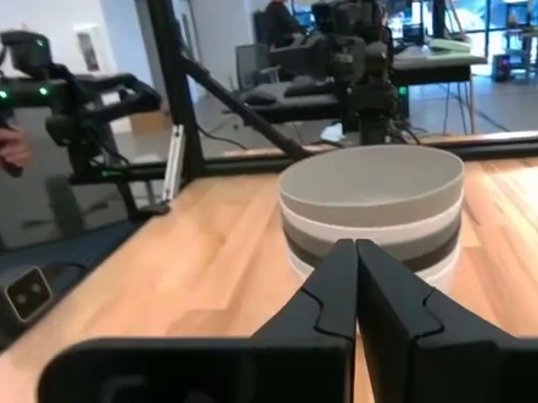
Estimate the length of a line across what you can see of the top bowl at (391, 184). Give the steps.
Real size ≈ 14.9 cm
Opposite edges: (280, 186), (461, 186)
Apparent size = 461 − 280 = 181 px
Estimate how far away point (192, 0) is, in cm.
494.9
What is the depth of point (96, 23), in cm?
484.0
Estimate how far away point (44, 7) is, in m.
4.591
